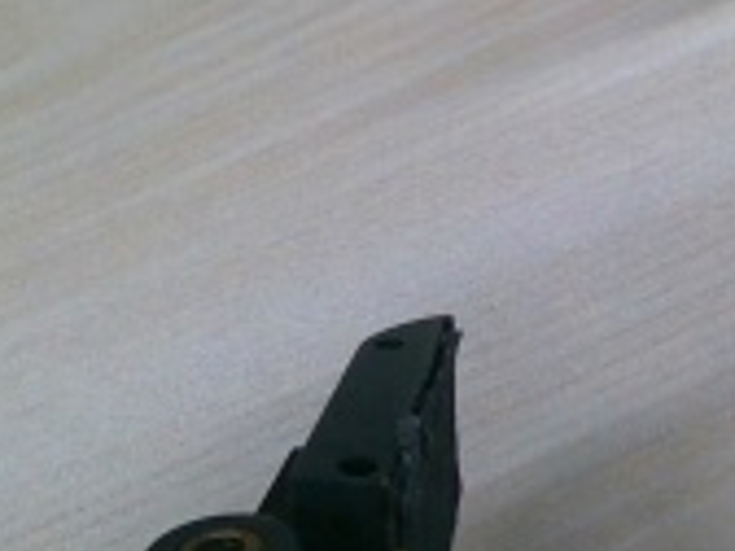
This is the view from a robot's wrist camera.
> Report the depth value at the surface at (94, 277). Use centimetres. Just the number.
14.3
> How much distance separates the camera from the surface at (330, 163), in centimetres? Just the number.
14.6
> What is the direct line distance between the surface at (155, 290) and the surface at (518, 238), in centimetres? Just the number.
5.1
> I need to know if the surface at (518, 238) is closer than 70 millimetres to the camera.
No
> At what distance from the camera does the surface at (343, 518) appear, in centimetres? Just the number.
8.0
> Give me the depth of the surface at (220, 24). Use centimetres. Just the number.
16.0
